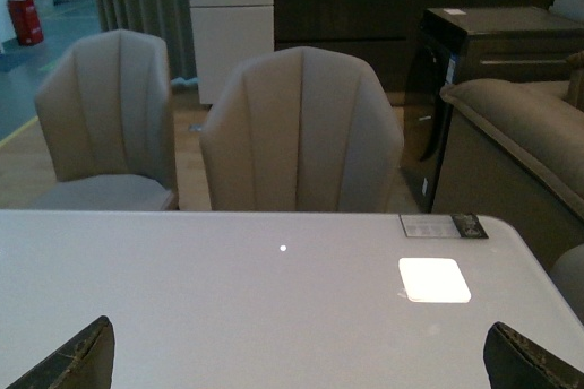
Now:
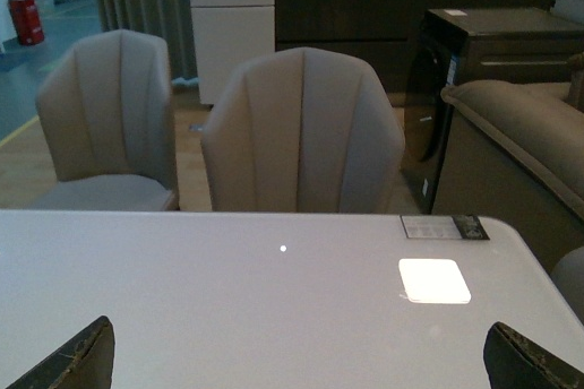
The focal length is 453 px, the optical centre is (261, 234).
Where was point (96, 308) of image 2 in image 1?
[97, 308]
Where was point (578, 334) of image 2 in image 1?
[577, 332]
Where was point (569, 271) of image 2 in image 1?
[568, 270]
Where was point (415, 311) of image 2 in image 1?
[415, 310]
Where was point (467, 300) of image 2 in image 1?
[467, 299]
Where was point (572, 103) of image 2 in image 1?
[570, 102]
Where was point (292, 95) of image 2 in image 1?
[291, 94]
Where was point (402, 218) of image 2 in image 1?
[401, 217]
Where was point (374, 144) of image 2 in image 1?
[373, 143]
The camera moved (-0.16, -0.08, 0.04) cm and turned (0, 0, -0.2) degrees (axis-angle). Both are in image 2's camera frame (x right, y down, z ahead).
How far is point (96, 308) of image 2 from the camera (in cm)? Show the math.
In image 1: (97, 308)
Lens distortion: small
Corrected for the turn = (97, 308) rotated by (0, 0, 0.2) degrees = (97, 307)
Shift in x = 97 - 96 = 1 px, too small to triangulate
Depth ≈ 61.1 cm
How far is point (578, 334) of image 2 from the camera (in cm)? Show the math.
In image 1: (577, 332)
Lens distortion: small
Corrected for the turn = (577, 332) rotated by (0, 0, 0.2) degrees = (577, 333)
Shift in x = 577 - 578 = -1 px, too small to triangulate
Depth ≈ 56.5 cm
